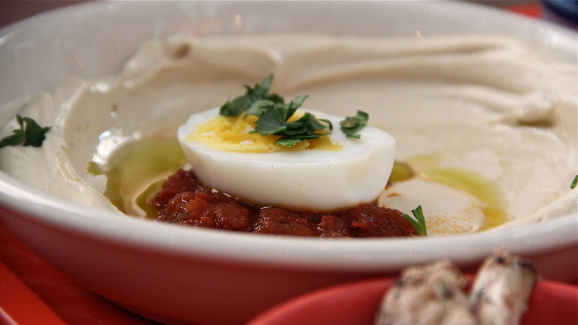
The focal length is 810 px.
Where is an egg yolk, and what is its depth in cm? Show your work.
Location: (249, 141)
Endpoints: (190, 134), (340, 146)
Span in the image = sqrt((340 - 190)^2 + (146 - 134)^2) = 150 px
True span ≈ 4.0 cm
Distance = focal length * true span / span in the image = 810 * 4.0 / 150 = 21.6 cm
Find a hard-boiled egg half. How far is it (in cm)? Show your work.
Location: (288, 167)
Endpoints: (182, 148), (389, 174)
Span in the image = sqrt((389 - 182)^2 + (174 - 148)^2) = 209 px
True span ≈ 5.3 cm
Distance = focal length * true span / span in the image = 810 * 5.3 / 209 = 20.5 cm
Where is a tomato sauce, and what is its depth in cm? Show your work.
Location: (269, 220)
Endpoints: (151, 201), (416, 233)
Span in the image = sqrt((416 - 151)^2 + (233 - 201)^2) = 267 px
True span ≈ 6.7 cm
Distance = focal length * true span / span in the image = 810 * 6.7 / 267 = 20.3 cm
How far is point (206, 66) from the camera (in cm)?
27.1
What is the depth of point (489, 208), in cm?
22.3
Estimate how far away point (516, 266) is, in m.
0.147
